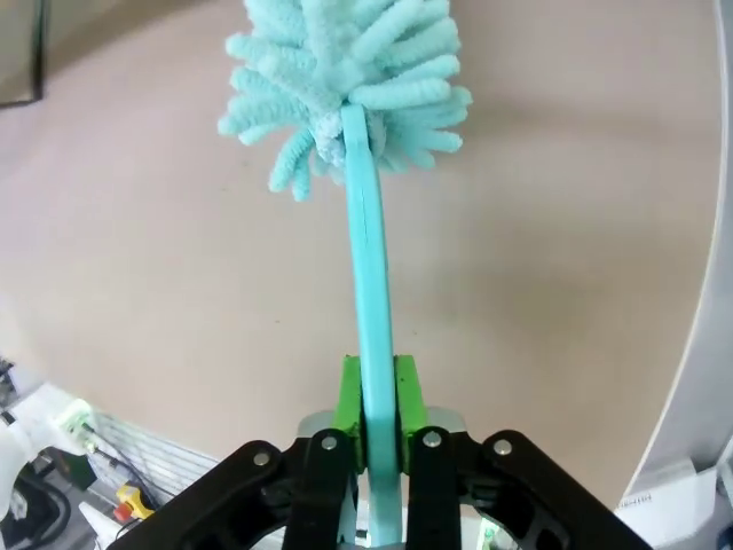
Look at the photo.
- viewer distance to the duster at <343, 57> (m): 0.125
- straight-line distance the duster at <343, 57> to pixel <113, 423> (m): 0.886
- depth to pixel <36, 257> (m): 0.396
